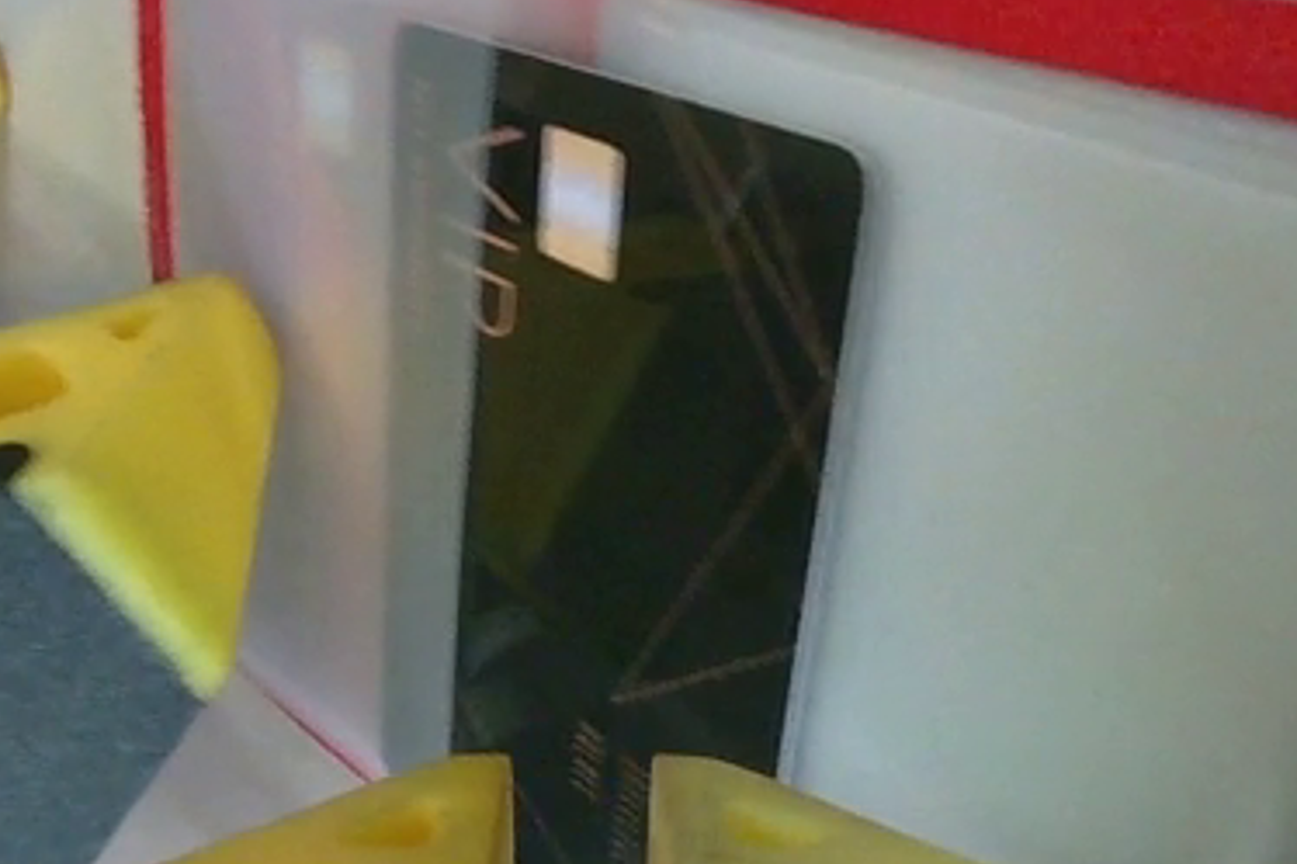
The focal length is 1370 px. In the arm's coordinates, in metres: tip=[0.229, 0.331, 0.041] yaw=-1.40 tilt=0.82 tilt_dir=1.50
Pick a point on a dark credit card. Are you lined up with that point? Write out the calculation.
Dark credit card: pixel (657, 438)
Going straight down, the gripper lands at: (821, 678)
Gap right in the image ≈ -0.019 m
Gap up in the image ≈ 0.015 m
Image right, in the arm's axes = (cos(yaw), sin(yaw)) = (cos(-1.40), sin(-1.40)) = (0.170, -0.985)
Image up, in the arm's axes = (-sin(yaw), cos(yaw)) = (0.985, 0.170)
Move = gap right × image right + gap up × image up = -0.019 × (0.170, -0.985) + 0.015 × (0.985, 0.170) = (0.012, 0.021) m
Target = tip + move = (0.229, 0.331) + (0.012, 0.021) = (0.241, 0.352) m
Distance to move = √(0.012² + 0.021²) = 0.024 m
Lined up (within 0.02 m)? 0.024 ≥ 0.02, so no
